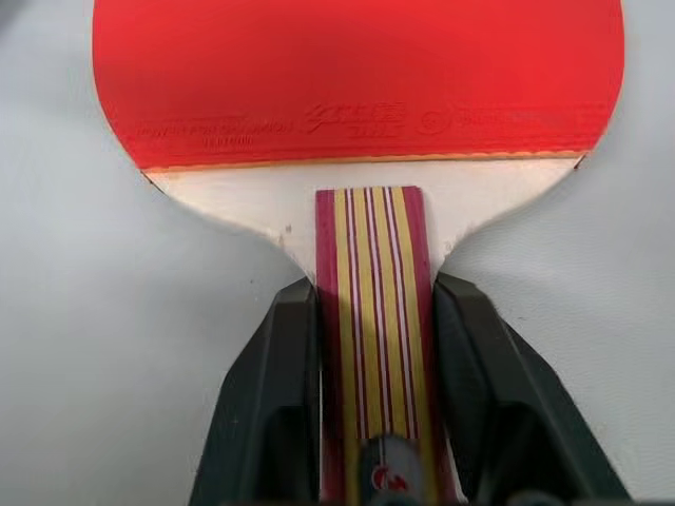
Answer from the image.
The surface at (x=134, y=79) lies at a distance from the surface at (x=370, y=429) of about 4.0 in.
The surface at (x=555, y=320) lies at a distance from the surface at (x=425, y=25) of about 3.2 in.
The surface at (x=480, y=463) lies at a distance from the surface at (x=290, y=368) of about 1.3 in.
